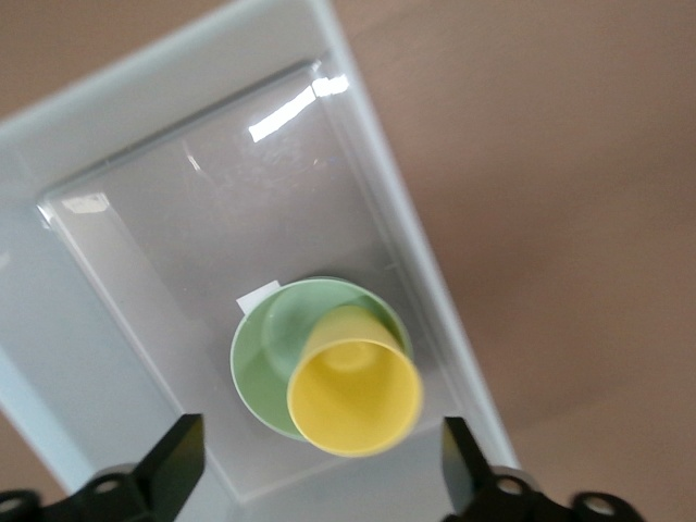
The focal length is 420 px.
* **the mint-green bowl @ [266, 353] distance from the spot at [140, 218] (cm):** 13.6
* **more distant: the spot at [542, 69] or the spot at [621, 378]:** spot at [621, 378]
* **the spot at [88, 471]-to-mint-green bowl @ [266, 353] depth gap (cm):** 6.5
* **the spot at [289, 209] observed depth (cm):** 29.9
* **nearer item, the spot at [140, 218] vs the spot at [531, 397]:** spot at [140, 218]
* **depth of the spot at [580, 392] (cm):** 34.5
